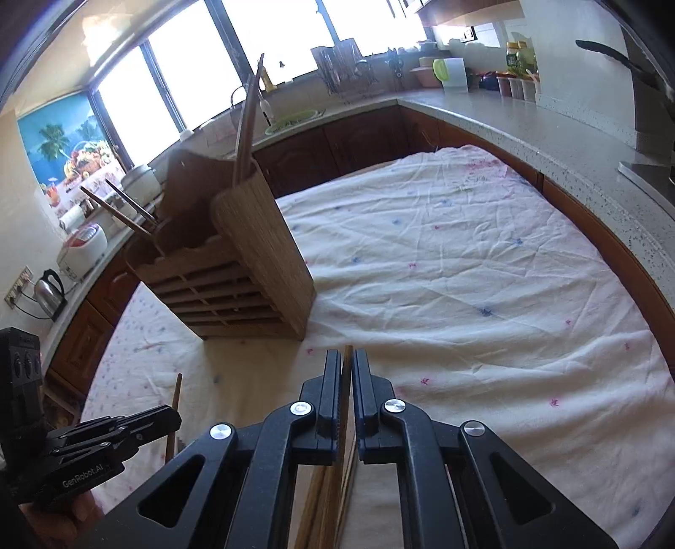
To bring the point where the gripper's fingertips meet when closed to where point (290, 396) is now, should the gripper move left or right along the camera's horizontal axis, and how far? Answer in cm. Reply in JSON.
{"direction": "left", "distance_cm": 4.2}

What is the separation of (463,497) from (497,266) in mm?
208

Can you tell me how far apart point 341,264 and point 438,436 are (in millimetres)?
224

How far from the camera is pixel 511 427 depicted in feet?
0.39

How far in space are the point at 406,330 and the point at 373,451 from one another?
139mm

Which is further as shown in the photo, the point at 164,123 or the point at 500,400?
the point at 164,123

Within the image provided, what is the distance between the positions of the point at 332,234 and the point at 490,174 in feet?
0.84

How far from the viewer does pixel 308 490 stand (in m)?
0.13

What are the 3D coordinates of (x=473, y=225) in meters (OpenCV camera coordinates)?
(0.142, -0.070, 0.253)

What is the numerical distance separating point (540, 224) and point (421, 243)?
14.5 centimetres

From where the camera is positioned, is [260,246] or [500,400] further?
[260,246]

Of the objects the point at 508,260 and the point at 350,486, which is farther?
the point at 508,260

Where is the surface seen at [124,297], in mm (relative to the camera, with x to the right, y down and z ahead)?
(-1048, 35, 920)

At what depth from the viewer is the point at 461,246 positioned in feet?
0.78

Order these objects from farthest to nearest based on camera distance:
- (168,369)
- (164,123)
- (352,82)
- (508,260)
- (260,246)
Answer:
(164,123) → (352,82) → (168,369) → (508,260) → (260,246)

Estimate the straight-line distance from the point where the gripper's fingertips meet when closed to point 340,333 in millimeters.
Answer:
86

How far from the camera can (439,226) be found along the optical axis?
0.881 ft

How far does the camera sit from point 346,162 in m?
1.12

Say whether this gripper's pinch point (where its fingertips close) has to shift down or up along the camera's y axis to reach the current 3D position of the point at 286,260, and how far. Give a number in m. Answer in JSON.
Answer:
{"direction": "up", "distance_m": 0.061}

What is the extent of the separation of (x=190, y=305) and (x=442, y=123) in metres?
0.70

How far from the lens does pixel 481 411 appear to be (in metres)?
0.13

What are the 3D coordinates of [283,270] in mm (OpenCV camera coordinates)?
(-48, -16, 203)

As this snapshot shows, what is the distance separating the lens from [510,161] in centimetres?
32.2

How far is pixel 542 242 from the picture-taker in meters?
0.20

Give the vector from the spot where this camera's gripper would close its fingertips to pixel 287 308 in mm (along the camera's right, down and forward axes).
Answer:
(-46, -21, 77)

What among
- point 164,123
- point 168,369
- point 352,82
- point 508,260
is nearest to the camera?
point 508,260

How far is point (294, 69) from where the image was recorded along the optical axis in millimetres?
1212
